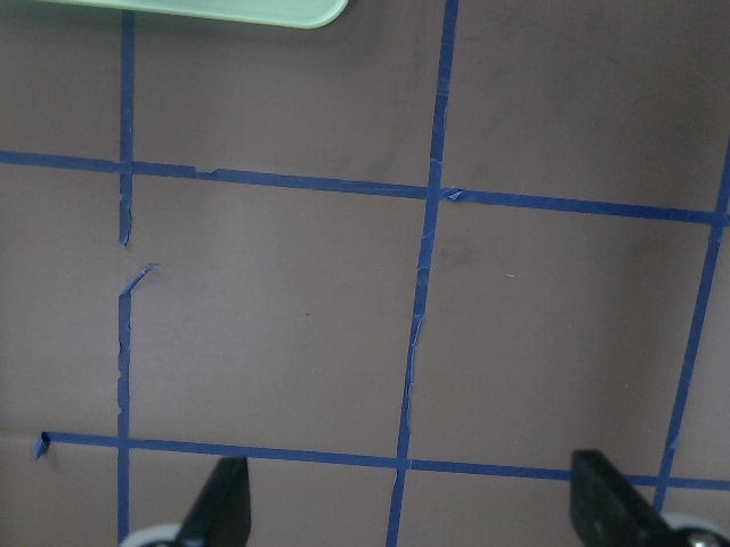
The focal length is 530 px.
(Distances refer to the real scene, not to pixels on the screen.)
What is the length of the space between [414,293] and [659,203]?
0.689ft

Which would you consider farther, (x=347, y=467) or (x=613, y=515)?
(x=347, y=467)

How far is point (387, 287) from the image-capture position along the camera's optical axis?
43.6 cm

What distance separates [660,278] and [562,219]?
9.8cm

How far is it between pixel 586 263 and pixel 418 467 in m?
0.227

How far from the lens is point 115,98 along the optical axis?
0.405 metres

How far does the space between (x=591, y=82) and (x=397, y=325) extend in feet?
0.799

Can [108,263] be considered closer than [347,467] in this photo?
Yes

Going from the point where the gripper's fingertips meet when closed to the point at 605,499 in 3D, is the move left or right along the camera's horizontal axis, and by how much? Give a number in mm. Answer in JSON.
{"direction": "right", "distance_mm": 44}

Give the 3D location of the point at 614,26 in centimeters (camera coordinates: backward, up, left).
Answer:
(-40.0, 18.9, -18.8)

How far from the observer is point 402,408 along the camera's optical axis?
455 mm

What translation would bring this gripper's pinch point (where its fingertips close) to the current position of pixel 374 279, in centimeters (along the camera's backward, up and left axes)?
(-27.4, 5.4, 0.6)

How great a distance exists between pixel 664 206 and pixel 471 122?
0.562 ft

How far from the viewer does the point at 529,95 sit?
16.11 inches

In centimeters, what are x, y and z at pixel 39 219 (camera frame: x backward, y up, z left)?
(-42.1, 4.5, 26.1)

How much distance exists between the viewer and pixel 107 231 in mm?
424

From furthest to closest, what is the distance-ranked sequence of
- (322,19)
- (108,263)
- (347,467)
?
(347,467) > (108,263) > (322,19)

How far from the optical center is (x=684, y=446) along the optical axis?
465mm

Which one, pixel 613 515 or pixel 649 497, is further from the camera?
pixel 649 497

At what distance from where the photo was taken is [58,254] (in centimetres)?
42.7

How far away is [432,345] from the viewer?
0.445m

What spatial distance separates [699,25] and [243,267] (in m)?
0.400

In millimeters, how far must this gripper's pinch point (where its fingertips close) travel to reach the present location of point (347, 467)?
326

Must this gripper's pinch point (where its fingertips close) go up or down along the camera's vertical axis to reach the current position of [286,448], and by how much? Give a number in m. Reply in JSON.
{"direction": "down", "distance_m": 0.093}

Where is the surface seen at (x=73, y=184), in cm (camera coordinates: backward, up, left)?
(-41.7, 7.2, 23.1)

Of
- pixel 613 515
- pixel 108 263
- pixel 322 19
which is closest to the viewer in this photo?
pixel 613 515

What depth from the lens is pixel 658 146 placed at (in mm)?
417
